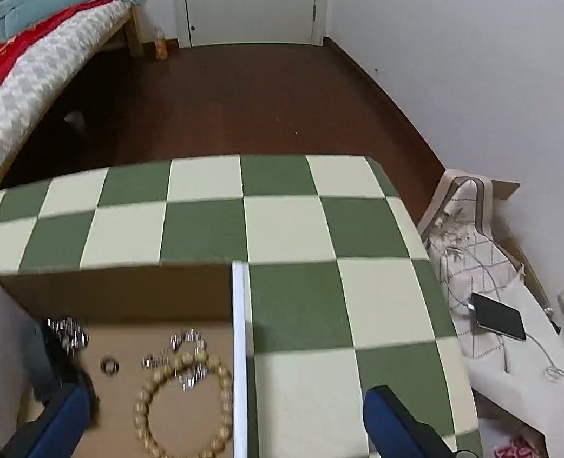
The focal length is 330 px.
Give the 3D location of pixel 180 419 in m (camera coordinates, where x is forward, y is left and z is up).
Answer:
(0.177, 0.061, -0.119)

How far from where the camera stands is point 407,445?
0.071 m

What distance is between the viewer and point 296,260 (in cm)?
27.1

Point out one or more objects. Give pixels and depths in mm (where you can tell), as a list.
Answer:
- open cardboard box [130,287]: 187 mm
- small ring [110,366]
- phone [498,317]: 521 mm
- wooden bead bracelet [184,412]

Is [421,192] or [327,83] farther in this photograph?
[327,83]

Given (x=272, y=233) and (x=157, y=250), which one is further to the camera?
(x=272, y=233)

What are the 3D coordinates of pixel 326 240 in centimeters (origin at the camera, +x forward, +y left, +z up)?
(28.8, -3.8, -1.0)

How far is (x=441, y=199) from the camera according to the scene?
617mm

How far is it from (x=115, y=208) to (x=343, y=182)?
0.755ft

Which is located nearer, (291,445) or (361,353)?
(291,445)

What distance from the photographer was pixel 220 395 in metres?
0.192

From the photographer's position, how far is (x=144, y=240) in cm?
27.0

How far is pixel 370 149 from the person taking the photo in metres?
1.176

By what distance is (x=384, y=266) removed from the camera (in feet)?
0.910

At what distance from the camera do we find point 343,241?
0.290 meters

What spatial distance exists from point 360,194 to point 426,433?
280mm

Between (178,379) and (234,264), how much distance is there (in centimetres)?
9.0

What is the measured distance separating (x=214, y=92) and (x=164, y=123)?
12.48 inches
